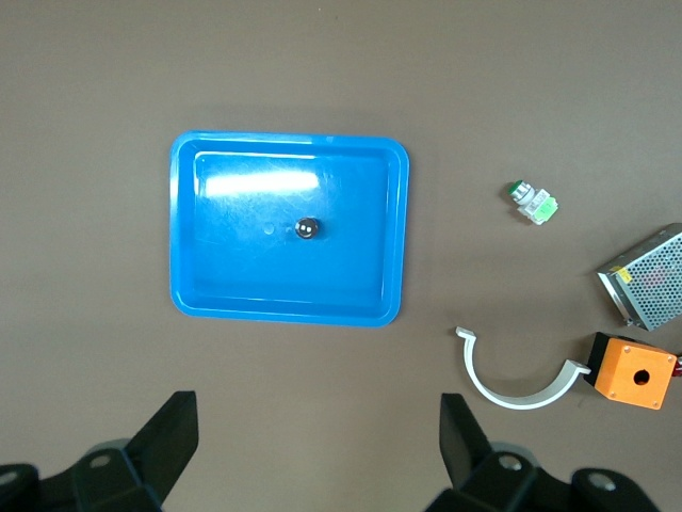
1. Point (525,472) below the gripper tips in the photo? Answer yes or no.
yes
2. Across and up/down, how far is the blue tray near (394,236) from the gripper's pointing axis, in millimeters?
80 to the right, 60 up
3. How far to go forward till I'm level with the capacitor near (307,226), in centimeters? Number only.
40.7
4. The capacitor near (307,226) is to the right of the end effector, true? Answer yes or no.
no
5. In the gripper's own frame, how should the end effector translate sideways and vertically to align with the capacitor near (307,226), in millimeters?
41 to the left, 73 up
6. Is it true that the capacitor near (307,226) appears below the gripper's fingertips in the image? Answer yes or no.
no
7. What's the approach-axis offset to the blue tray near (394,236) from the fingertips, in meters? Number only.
0.422
